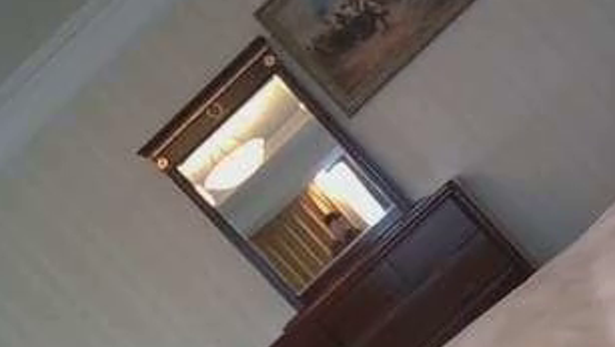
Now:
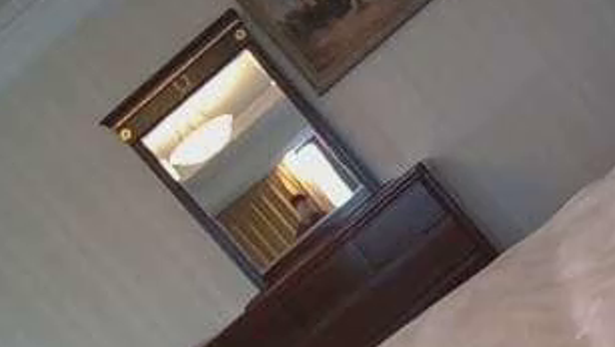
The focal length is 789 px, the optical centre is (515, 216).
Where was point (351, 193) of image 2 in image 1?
[383, 212]
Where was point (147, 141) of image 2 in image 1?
[182, 168]
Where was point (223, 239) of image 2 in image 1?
[259, 262]
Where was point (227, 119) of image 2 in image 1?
[258, 142]
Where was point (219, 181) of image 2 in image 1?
[253, 204]
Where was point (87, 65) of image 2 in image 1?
[123, 97]
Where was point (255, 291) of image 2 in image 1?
[293, 313]
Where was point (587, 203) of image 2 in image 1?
out of view
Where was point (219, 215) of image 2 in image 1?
[254, 237]
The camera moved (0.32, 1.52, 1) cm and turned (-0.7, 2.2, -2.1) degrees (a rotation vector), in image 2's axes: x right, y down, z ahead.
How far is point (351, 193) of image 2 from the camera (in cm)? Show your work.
In image 1: (383, 212)
Lens distortion: small
Without the rotation = (383, 212) rotated by (0.7, -2.2, 2.1) degrees = (352, 197)
Shift in y = 197 - 193 = 4 px, too small to triangulate
Depth by eye ≈ 341.7 cm
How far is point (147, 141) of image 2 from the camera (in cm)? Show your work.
In image 1: (182, 168)
Lens distortion: small
Without the rotation = (182, 168) rotated by (0.7, -2.2, 2.1) degrees = (148, 144)
Shift in y = 144 - 141 = 3 px, too small to triangulate
Depth by eye ≈ 333.7 cm
